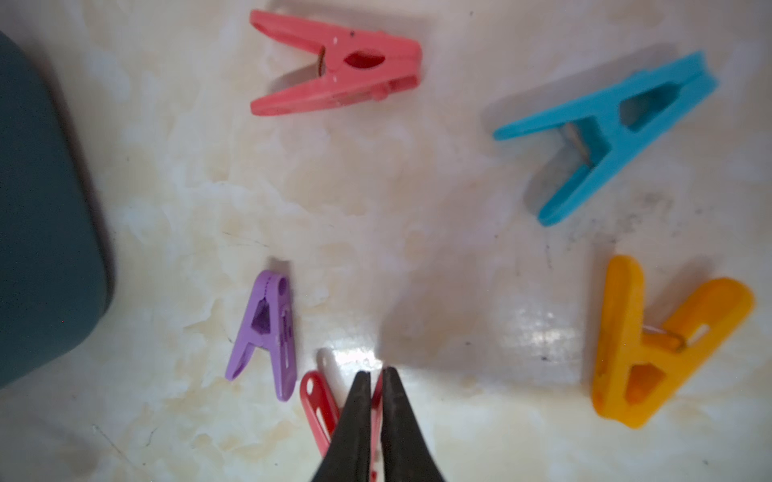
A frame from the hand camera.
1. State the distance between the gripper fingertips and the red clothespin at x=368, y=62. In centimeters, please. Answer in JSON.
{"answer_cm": 10.1}
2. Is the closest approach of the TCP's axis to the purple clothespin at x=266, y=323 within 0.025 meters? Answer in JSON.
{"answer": false}
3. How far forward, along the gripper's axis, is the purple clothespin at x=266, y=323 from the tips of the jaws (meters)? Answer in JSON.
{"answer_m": 0.021}
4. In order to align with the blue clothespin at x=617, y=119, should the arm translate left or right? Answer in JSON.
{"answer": "right"}
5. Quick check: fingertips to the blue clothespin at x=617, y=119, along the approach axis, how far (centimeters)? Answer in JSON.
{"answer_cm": 1.3}
